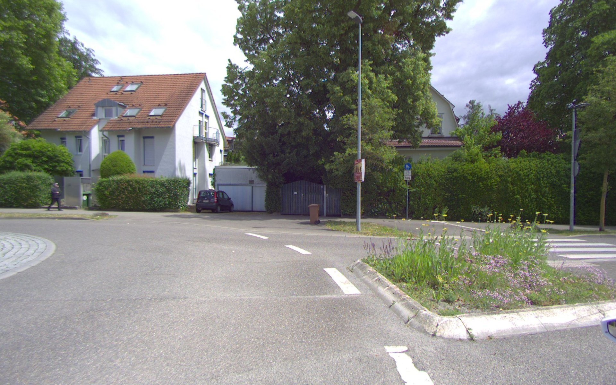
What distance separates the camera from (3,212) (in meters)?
16.8

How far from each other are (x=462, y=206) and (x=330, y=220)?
8464 millimetres

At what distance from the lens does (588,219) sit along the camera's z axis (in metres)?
17.3

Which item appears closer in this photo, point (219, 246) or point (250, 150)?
point (219, 246)

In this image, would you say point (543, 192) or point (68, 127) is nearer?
point (543, 192)

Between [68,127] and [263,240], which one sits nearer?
[263,240]

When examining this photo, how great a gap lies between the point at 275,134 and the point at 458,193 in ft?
36.0

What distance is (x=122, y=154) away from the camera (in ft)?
69.8

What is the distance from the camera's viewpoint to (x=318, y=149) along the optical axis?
20.8 metres

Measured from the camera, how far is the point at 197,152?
96.8 ft

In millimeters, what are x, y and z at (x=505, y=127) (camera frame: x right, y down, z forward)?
(12506, -4136, 20240)

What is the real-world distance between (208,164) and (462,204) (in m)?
22.5

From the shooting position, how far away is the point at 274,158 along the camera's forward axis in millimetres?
18104

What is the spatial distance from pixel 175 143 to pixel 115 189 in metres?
6.77

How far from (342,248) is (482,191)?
44.7ft

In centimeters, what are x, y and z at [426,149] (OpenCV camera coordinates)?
(893, -337, 2420)

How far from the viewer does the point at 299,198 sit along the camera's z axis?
19.7 metres

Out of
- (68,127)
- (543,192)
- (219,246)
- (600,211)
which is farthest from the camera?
(68,127)

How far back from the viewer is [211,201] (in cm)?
2062

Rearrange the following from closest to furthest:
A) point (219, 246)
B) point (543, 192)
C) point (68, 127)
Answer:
point (219, 246)
point (543, 192)
point (68, 127)

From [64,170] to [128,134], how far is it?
5.07 m

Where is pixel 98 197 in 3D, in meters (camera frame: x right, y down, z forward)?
(-13.85, 0.19, 20.69)

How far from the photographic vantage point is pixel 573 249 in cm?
878
